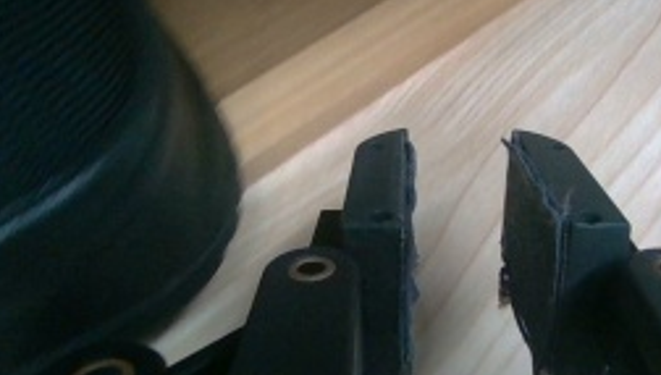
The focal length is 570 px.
The spot at pixel (x=654, y=357) sits 5.8 centimeters from the camera.
The distance from the camera to the spot at pixel (x=371, y=339) is 7.5 centimeters.
In this image, the spot at pixel (x=276, y=142) is behind the spot at pixel (x=329, y=274) by roughly 8.4 centimeters.
Measured point to point, the spot at pixel (x=247, y=140) and the spot at pixel (x=371, y=339) are 8.8 centimeters apart.
The real-world distance between the spot at pixel (x=497, y=292) and the spot at pixel (x=654, y=357) is approximately 6.8 centimeters.
Between the spot at pixel (x=497, y=292) and the spot at pixel (x=247, y=140), the one that lies farther from the camera is the spot at pixel (x=247, y=140).
